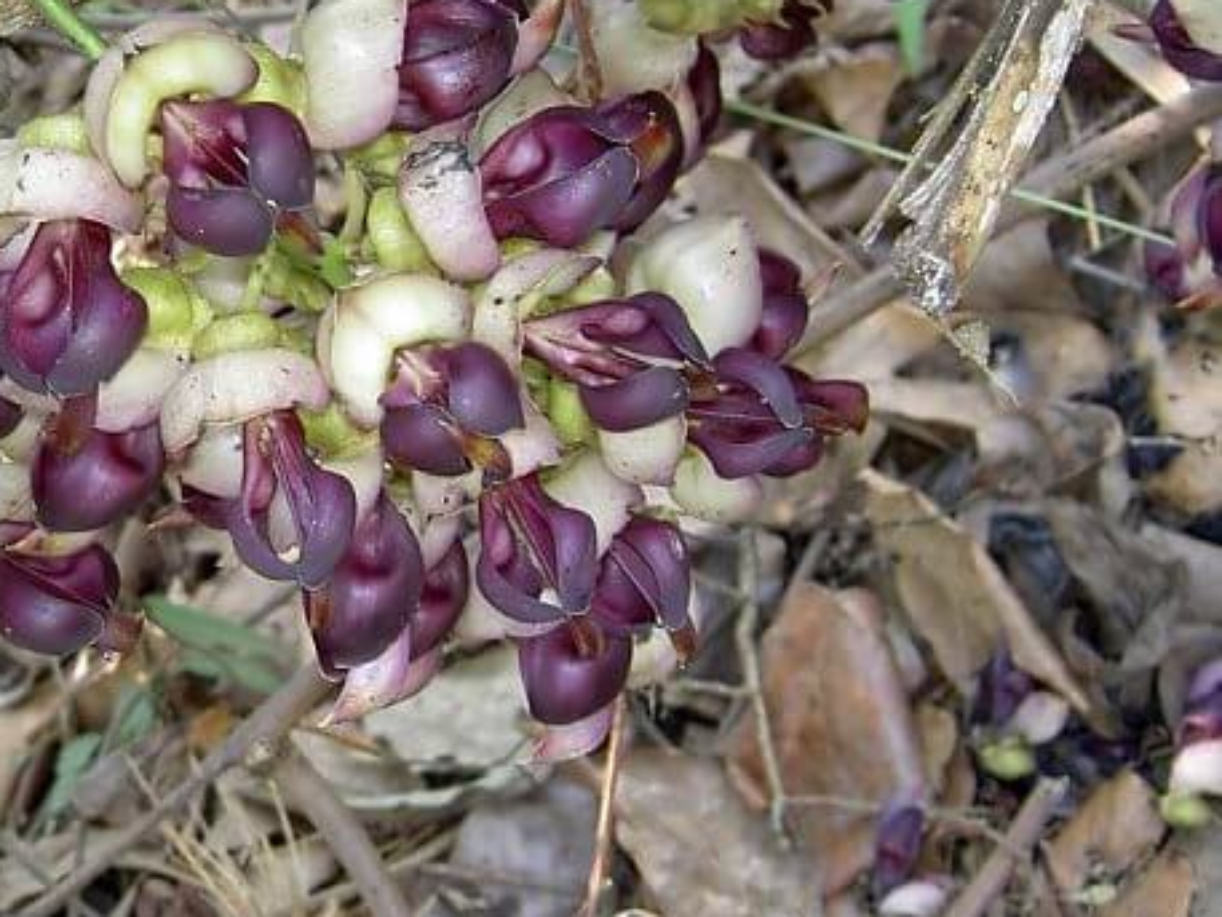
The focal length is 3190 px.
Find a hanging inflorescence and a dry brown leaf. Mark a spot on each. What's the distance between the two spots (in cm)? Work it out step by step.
Hanging inflorescence: pixel (225, 335), depth ≈ 74.1 cm
Dry brown leaf: pixel (832, 723), depth ≈ 110.2 cm
Difference in the image plane ≈ 23.5 cm
Depth difference = 110.2 - 74.1 = 36.1 cm
Straight-line distance = sqrt(difference in the image plane^2 + depth difference^2) = sqrt(23.5^2 + 36.1^2) = 43.1 cm
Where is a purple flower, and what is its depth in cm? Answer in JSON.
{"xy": [581, 169], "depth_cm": 74.9}
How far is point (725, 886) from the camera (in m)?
1.08
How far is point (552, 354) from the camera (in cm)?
74.8
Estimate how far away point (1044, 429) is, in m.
1.13
